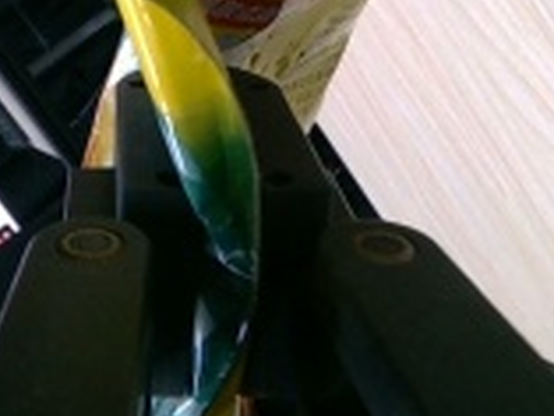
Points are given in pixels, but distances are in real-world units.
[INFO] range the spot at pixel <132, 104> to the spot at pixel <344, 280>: 43 mm
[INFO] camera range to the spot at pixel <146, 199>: 84 mm
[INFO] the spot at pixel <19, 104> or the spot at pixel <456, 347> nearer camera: the spot at pixel <456, 347>
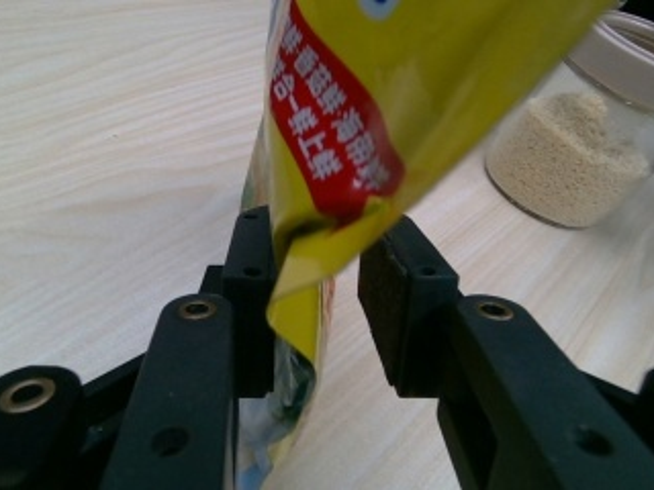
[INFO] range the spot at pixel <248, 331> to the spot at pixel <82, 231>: 130 mm
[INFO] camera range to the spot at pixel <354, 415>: 158 mm
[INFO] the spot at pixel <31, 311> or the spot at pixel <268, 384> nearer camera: the spot at pixel <268, 384>
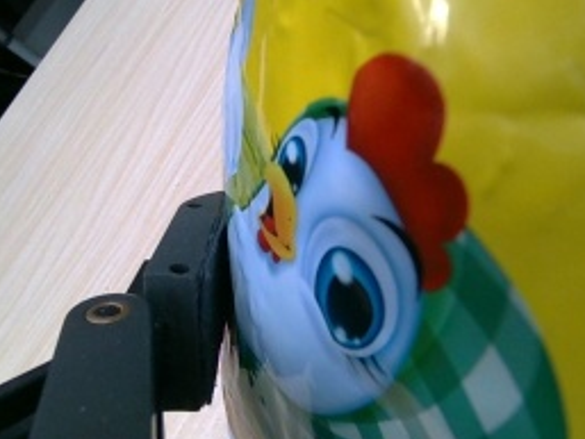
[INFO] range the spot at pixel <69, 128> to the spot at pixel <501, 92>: 375 mm
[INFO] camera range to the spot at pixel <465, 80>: 46 mm
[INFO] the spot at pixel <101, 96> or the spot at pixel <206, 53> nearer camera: the spot at pixel <206, 53>
